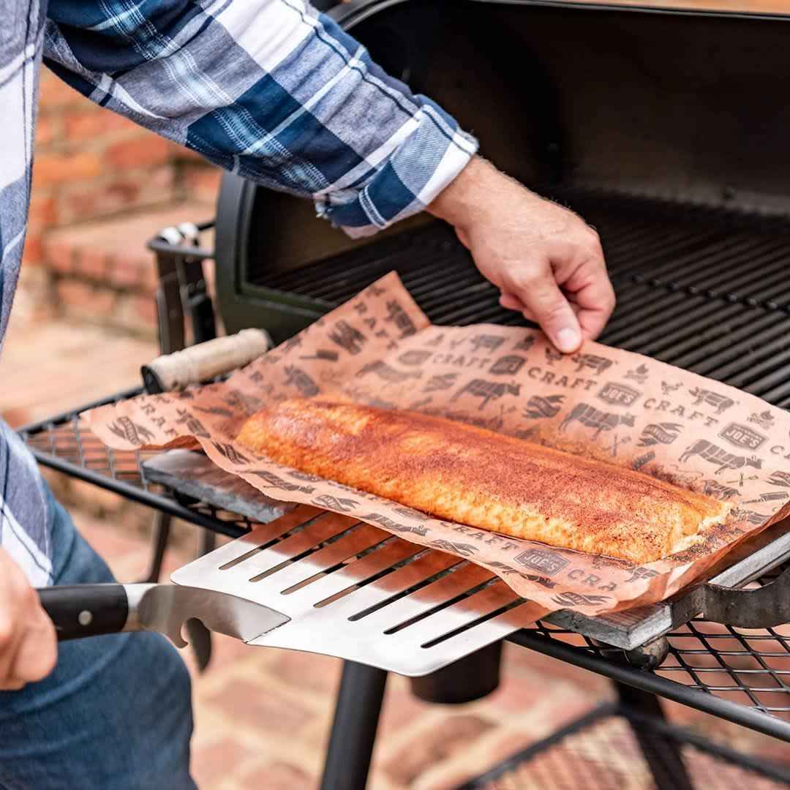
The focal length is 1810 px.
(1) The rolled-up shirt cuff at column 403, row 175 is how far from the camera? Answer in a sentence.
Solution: The camera is 1.27 meters from the rolled-up shirt cuff at column 403, row 175.
